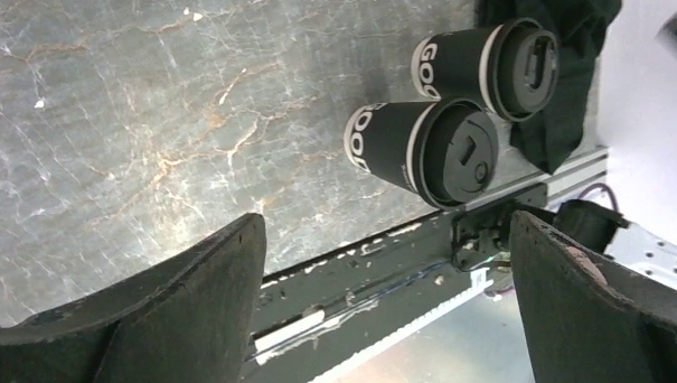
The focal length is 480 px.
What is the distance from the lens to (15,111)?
29.3 cm

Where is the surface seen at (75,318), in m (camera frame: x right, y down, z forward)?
(-0.040, 0.019, 0.080)

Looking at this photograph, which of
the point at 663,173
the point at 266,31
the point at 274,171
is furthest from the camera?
the point at 663,173

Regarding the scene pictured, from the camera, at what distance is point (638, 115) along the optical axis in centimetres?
72.5

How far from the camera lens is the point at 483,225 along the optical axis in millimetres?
581

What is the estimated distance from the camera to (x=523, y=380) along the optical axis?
0.747 meters

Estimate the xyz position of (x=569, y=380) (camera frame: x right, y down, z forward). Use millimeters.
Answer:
(48, 39, 97)

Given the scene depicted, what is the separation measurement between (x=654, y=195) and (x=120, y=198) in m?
0.771

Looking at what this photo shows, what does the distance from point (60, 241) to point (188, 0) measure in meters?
0.176

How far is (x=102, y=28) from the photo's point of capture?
0.309m

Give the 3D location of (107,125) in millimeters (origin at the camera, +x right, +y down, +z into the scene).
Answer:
(-146, -42, 323)

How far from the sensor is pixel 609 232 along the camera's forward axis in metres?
0.483

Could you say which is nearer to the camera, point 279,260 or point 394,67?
point 279,260

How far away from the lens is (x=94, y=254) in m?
0.337

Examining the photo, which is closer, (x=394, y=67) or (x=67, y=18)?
(x=67, y=18)

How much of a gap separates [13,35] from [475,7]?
41.2 centimetres

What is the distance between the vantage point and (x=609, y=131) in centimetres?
76.9

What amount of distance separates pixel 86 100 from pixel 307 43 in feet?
0.545

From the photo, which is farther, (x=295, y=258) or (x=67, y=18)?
(x=295, y=258)

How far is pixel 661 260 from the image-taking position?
0.449m

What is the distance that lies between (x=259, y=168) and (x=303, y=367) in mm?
196

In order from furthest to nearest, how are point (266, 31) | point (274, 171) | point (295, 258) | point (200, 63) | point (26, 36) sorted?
point (295, 258), point (274, 171), point (266, 31), point (200, 63), point (26, 36)

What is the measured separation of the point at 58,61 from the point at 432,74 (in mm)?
290
